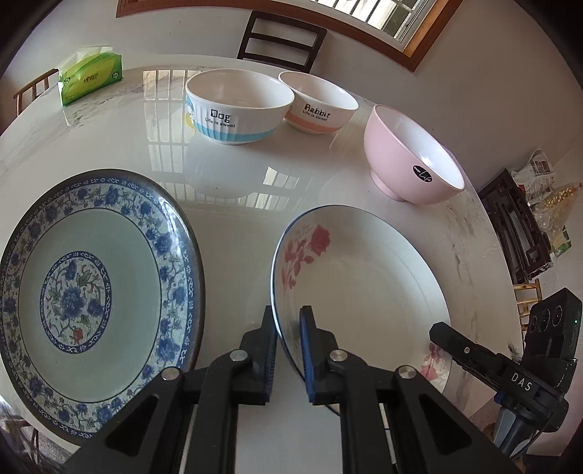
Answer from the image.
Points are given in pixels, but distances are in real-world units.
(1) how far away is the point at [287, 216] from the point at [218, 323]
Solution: About 10.8cm.
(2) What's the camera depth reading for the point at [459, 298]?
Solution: Somewhere near 23.1cm.
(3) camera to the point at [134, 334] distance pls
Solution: It's about 11.0cm away.
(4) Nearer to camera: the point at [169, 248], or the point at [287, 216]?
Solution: The point at [169, 248], by the look of it.
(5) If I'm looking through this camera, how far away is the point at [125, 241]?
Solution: Estimated at 12.9cm.
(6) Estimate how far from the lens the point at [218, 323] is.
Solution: Depth: 13.7cm.
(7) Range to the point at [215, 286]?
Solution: Around 14.8cm.
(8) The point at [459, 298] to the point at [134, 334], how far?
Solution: About 35.0cm, straight-line.
